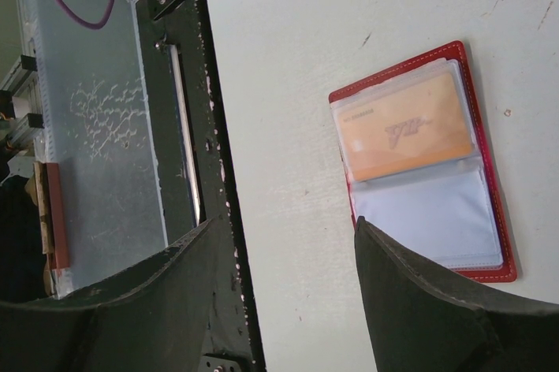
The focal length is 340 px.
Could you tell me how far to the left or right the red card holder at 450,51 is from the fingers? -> right 10.9 cm
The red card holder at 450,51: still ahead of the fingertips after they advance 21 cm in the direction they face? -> no
